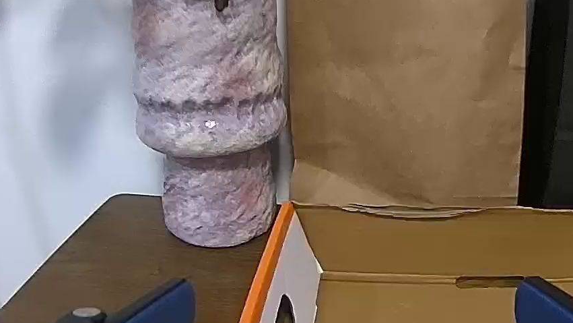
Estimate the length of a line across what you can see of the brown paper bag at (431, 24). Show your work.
Physical size ≈ 20.4 cm
Edge pixels: (288, 22), (524, 26)
Size in the image = √((524 - 288)² + (26 - 22)²) = 236 px
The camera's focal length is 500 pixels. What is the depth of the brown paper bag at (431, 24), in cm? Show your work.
Depth = focal length × physical size / size in the image = 500 × 20.4 / 236 = 43.2 cm
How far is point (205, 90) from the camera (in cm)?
36.6
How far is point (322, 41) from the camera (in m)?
0.424
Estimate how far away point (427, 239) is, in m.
0.383
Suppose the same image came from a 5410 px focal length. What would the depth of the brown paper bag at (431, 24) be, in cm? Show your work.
Depth = focal length × physical size / size in the image = 5410 × 20.4 / 236 = 467.6 cm
